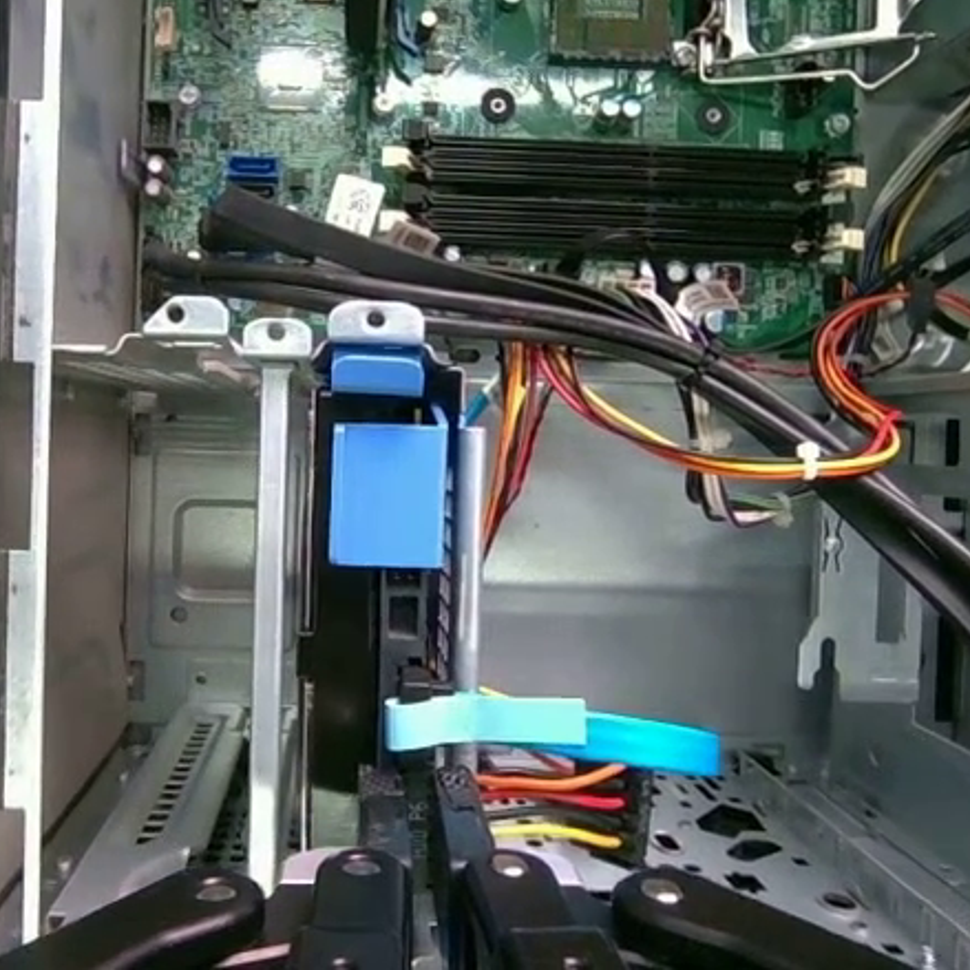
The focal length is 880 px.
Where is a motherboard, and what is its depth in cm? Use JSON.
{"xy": [482, 65], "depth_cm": 29.8}
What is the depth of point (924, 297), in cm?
25.9
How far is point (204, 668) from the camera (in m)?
0.311
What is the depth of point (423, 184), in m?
0.289
